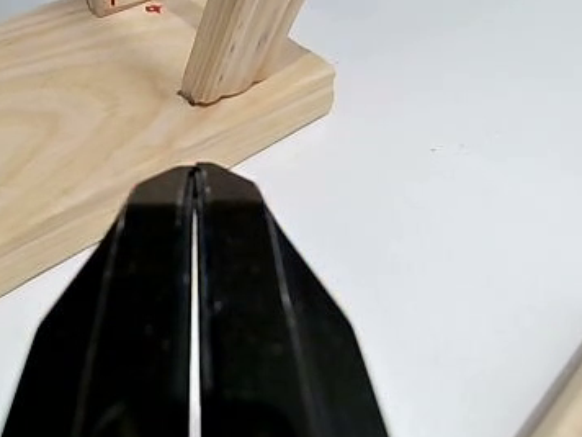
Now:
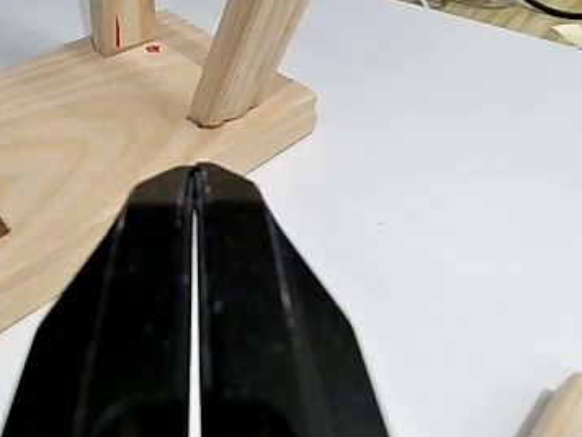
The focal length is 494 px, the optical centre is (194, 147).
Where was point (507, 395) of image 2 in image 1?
[569, 312]
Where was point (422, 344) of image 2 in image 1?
[481, 264]
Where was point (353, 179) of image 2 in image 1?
[407, 107]
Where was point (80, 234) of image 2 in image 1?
[135, 151]
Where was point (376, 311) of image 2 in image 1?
[433, 232]
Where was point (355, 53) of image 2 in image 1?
out of view
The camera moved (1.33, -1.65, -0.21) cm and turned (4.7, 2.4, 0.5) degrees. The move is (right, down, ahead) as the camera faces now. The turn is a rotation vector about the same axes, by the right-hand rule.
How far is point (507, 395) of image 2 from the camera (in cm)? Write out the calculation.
Same point in image 1: (569, 312)
Lens distortion: small
Without the rotation = (569, 312) rotated by (-4.7, -2.4, -0.5) degrees = (550, 349)
Disparity in y = 349 - 395 = -46 px
Pixels from centre = 349 - 147 = 202 px
Depth = (focal length * move down - pixels from centre * move ahead) / disparity = (494 * (-1.65) - 202 * (-0.21)) / (-46) = (-815.1 - (-42.42)) / (-46) = -772.68 / (-46) = 16.8 cm
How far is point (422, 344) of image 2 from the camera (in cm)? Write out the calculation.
Same point in image 1: (481, 264)
Lens distortion: small
Without the rotation = (481, 264) rotated by (-4.7, -2.4, -0.5) degrees = (461, 302)
Disparity in y = 302 - 344 = -42 px
Pixels from centre = 302 - 147 = 155 px
Depth = (focal length * move down - pixels from centre * move ahead) / disparity = (494 * (-1.65) - 155 * (-0.21)) / (-42) = (-815.1 - (-32.55)) / (-42) = -782.55 / (-42) = 18.6 cm
